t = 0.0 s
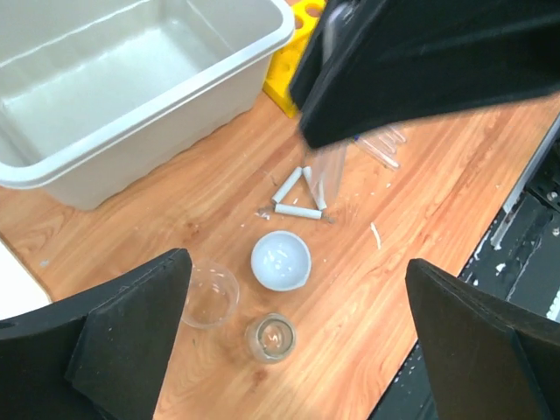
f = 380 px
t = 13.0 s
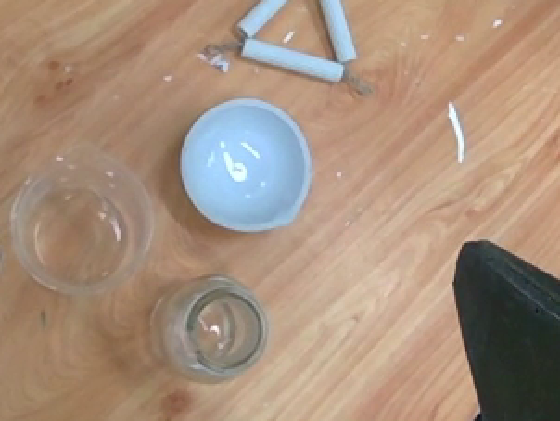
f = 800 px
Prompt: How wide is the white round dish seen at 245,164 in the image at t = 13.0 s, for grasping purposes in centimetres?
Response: 6.6 centimeters

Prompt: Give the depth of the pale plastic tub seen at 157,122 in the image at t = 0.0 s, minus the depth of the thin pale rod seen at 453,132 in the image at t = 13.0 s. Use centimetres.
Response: -11.6 centimeters

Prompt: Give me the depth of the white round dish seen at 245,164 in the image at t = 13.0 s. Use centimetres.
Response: 39.6 centimeters

